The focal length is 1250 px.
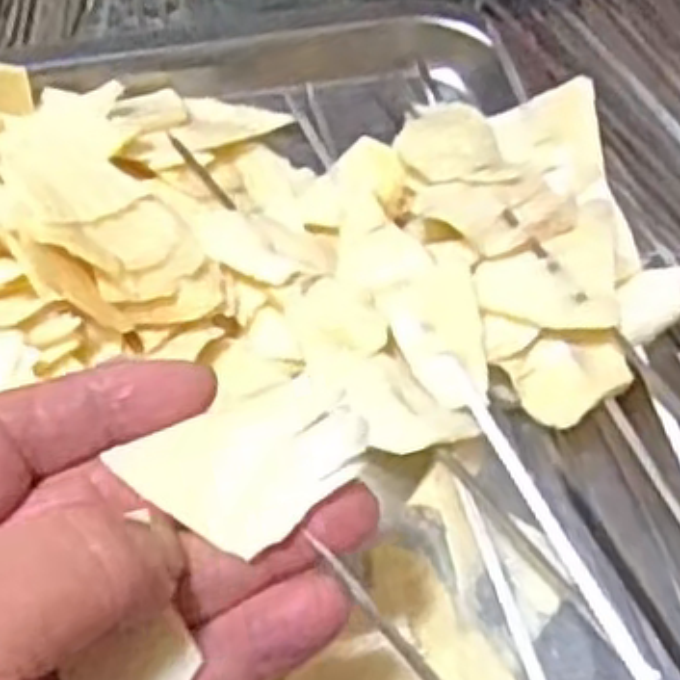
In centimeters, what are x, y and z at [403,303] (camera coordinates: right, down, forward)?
(1.8, -1.1, 36.3)

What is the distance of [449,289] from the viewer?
0.360m

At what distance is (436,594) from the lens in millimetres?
336

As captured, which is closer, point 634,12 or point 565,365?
point 565,365

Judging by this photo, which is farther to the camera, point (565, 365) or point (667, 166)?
point (667, 166)

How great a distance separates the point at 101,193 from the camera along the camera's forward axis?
13.76 inches

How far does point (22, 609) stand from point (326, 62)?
27.6cm

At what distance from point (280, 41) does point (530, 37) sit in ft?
0.296

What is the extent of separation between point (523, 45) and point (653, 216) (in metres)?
0.081

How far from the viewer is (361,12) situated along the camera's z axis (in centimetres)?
45.1

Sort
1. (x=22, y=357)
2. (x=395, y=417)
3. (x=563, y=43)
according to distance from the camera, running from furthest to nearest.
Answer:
(x=563, y=43), (x=395, y=417), (x=22, y=357)

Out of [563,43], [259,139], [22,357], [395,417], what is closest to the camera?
[22,357]

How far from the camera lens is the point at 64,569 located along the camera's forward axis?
0.214m

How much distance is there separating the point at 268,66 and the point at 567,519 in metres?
0.191

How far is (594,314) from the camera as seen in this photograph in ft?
1.171

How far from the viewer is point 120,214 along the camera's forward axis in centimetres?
34.9

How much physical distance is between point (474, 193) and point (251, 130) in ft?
0.256

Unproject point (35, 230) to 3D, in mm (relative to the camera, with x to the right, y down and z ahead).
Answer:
(-81, -29, 326)

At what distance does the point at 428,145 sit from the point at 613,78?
9.6 centimetres

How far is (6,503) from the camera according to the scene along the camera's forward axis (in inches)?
9.96

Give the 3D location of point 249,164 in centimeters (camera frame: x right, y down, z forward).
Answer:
(-2.9, -5.7, 40.1)

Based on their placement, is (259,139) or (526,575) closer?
(526,575)

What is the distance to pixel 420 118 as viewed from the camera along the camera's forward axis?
1.291 ft
